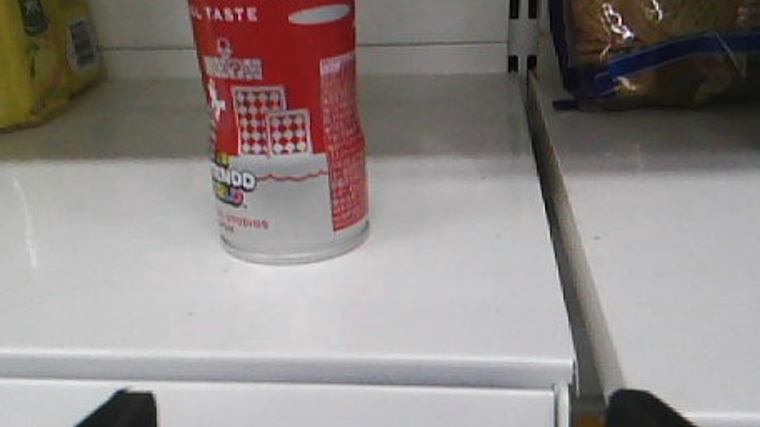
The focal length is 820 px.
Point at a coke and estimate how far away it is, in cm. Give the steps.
Position in the image: (274, 60)
Edge pixels: (200, 69), (355, 59)
Size in the image = √((355 - 200)² + (69 - 59)²) = 155 px
Actual size ≈ 4.8 cm
Depth = focal length × actual size / size in the image = 820 × 4.8 / 155 = 25.4 cm
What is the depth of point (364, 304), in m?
0.242
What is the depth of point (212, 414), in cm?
21.2
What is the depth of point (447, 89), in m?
0.490
